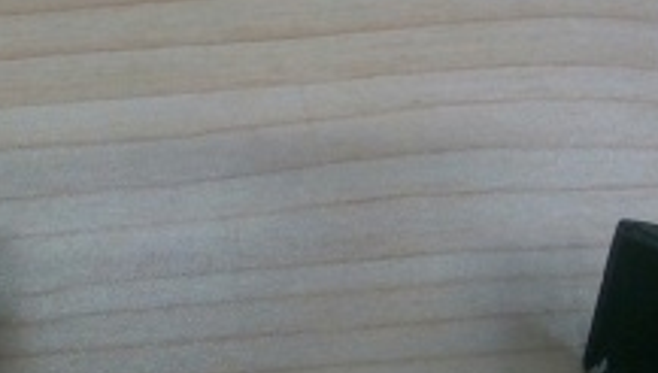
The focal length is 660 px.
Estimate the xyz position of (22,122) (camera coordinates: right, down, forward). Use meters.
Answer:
(-0.054, -0.011, 0.109)

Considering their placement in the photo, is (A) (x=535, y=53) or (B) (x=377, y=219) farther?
(A) (x=535, y=53)

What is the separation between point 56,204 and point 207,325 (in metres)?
0.032

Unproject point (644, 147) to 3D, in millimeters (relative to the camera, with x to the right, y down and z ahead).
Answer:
(54, -7, 126)

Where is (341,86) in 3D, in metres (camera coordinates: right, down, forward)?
(0.002, -0.018, 0.123)

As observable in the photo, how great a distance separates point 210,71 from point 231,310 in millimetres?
46

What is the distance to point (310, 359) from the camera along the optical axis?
9.8 centimetres

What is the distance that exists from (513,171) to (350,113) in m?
0.030

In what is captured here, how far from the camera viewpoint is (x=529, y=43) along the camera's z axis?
134 mm

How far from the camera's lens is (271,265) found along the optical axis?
10.4 cm

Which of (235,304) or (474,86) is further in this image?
(474,86)

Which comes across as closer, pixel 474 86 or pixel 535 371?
pixel 535 371

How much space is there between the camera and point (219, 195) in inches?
4.27

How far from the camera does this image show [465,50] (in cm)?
13.1

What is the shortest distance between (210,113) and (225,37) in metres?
0.017

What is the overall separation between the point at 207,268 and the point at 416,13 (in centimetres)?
6.6

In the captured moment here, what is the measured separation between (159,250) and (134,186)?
0.041ft

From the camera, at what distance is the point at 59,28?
119 millimetres

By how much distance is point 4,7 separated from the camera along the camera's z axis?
12.0cm

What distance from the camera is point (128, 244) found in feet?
0.334

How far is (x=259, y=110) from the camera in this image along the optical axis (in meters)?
0.118
